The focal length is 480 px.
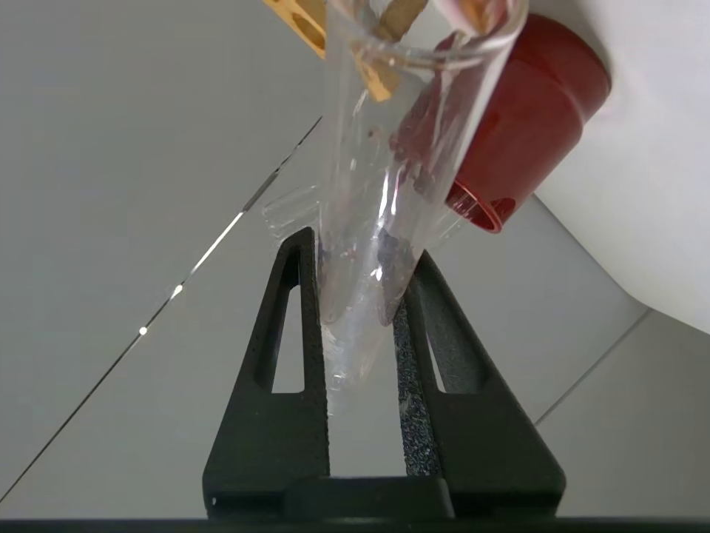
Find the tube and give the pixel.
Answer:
(387, 162)

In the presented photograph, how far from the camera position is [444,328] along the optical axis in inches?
3.97

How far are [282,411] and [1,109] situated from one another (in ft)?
1.420

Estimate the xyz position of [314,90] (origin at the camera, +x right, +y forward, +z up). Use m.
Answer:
(-0.037, 0.419, 0.155)

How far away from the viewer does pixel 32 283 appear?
1.365ft

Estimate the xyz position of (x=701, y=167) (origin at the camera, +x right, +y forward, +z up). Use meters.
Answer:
(0.178, 0.262, 0.051)

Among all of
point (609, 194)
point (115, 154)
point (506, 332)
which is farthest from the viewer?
point (506, 332)

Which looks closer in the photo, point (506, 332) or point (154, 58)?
point (154, 58)

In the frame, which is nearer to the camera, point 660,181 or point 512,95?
point 512,95

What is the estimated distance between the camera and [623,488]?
0.648 meters

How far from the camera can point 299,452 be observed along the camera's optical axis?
0.235ft

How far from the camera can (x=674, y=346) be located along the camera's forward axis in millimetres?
598

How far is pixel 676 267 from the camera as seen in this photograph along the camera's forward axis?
0.394 metres

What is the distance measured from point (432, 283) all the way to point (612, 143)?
25.2 centimetres

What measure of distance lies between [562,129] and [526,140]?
22 mm

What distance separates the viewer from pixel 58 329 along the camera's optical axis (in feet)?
1.422

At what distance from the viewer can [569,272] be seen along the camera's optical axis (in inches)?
21.03

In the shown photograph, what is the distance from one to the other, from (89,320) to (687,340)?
0.669 meters
